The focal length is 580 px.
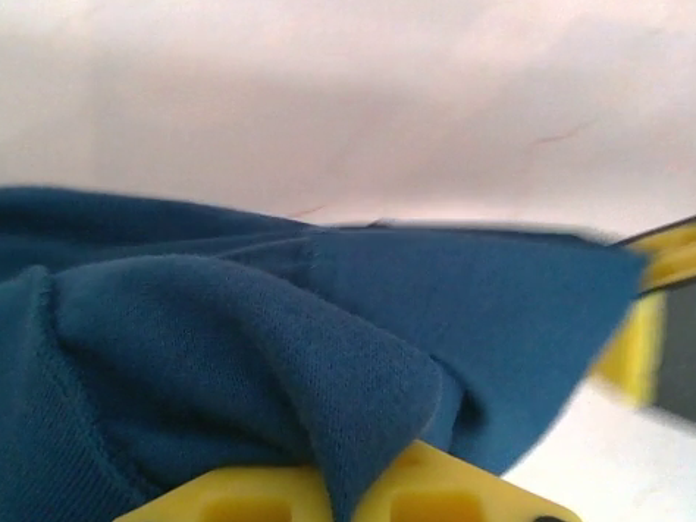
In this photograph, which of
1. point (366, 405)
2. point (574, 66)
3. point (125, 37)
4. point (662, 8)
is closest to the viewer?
point (366, 405)

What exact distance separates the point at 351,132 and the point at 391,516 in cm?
30.8

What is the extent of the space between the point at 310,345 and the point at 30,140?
0.265m

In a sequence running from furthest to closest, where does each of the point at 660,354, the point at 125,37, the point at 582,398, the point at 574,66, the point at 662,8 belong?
the point at 662,8, the point at 574,66, the point at 582,398, the point at 125,37, the point at 660,354

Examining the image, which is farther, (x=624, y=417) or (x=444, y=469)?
(x=624, y=417)

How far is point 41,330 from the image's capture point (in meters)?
0.090

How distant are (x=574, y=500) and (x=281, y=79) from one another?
0.998ft

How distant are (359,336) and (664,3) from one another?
59.2cm

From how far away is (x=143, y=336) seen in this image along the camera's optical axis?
87 mm

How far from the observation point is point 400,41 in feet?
1.293

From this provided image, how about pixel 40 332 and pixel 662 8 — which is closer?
pixel 40 332

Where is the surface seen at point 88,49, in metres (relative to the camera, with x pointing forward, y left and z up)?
(0.307, 0.141, 0.116)

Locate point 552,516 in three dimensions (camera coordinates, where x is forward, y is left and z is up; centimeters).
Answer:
(6.5, -2.3, -2.9)

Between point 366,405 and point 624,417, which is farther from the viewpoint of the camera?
point 624,417

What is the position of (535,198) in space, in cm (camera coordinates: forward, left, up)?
(39.9, -12.9, 4.3)

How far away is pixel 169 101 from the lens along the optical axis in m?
0.316

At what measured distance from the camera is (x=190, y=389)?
8.4cm

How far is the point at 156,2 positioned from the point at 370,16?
14.2 cm

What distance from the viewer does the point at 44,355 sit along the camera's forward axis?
3.50 inches

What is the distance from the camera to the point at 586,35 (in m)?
0.474

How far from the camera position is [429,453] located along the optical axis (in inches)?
3.17

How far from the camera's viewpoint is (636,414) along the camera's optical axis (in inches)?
14.78

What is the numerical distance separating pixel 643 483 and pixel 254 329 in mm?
366
